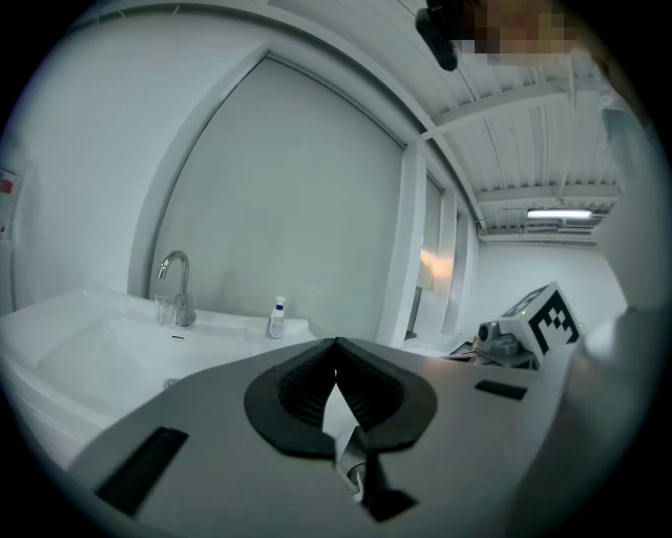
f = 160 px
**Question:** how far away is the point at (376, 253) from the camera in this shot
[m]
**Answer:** ~1.198 meters.

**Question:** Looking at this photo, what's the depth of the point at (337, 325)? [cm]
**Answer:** ~103.3 centimeters.

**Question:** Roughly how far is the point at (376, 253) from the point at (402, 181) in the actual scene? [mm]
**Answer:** ~813 millimeters.

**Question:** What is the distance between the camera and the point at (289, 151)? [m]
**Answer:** ~0.768 meters.

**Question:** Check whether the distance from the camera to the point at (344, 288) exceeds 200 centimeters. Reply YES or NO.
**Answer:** NO.

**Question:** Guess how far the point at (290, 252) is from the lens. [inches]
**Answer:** ~32.5 inches.

